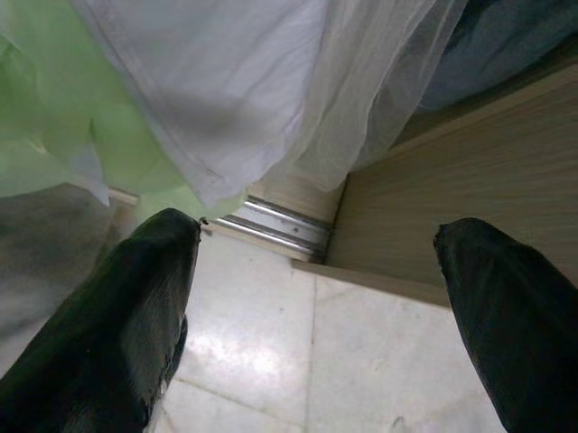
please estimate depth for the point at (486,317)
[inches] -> 3.0 in.
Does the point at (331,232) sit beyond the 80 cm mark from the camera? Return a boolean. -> False
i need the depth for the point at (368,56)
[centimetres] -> 23.8 cm.
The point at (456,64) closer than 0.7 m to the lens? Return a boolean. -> True
